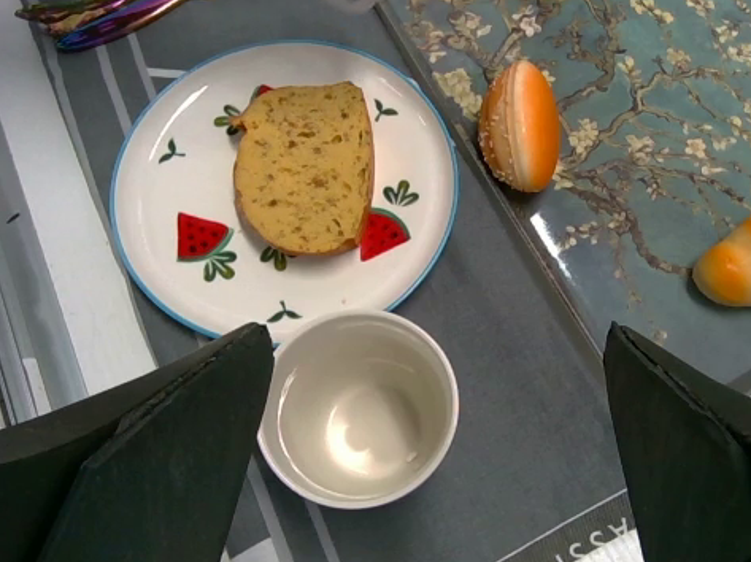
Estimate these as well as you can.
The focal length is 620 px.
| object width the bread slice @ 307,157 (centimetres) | 8.1 |
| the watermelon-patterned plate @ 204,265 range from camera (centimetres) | 36.5 |
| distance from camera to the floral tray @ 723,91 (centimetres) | 43.9 |
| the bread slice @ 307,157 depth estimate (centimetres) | 36.7 |
